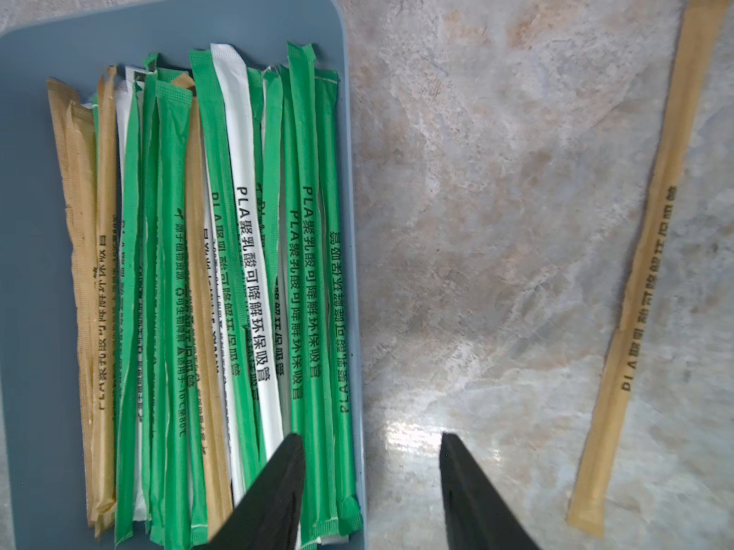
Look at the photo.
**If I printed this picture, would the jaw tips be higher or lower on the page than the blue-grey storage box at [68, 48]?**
lower

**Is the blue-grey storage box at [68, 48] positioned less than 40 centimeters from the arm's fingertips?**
yes

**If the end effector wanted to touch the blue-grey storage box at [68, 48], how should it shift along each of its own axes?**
left by 16.5 centimeters; up by 11.5 centimeters; forward by 12.7 centimeters

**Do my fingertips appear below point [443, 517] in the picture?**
no

